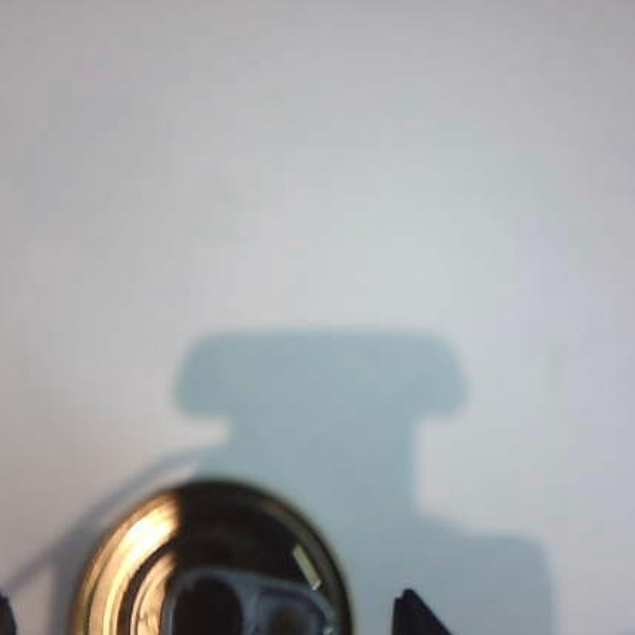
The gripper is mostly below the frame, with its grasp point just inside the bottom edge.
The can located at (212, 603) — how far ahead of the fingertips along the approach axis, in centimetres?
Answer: Approx. 3.9 cm
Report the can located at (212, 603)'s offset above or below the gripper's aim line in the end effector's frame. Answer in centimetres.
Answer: Down by 4.7 cm
